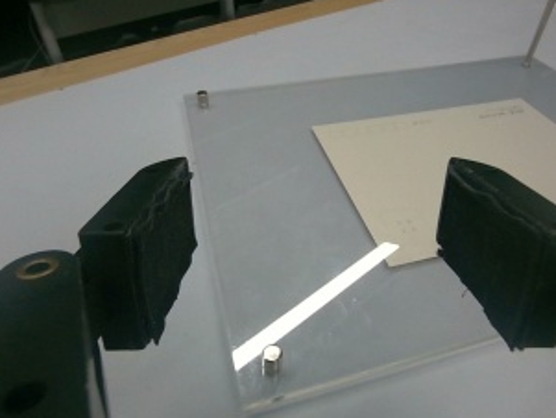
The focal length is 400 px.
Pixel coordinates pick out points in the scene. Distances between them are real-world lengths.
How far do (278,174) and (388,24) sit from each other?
0.991 ft

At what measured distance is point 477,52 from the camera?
0.401 meters

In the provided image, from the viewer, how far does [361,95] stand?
33.4 centimetres

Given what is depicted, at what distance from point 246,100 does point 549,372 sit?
0.267 meters

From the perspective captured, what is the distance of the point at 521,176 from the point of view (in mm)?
255

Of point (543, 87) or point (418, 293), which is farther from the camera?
point (543, 87)

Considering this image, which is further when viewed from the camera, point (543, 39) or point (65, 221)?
point (543, 39)

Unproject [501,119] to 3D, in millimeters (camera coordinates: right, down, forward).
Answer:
(176, -70, 306)

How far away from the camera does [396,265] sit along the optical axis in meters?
0.205

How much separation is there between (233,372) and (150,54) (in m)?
0.377

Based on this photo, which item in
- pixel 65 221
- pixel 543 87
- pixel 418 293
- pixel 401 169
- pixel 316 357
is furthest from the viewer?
pixel 543 87

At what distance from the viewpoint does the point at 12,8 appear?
1.407m

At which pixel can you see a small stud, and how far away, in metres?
(270, 359), 0.163 metres

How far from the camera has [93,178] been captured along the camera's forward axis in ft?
0.843

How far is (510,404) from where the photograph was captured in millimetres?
154

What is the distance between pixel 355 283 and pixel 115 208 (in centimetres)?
14.0

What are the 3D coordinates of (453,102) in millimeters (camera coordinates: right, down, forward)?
(146, -88, 326)

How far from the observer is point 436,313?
18.4cm
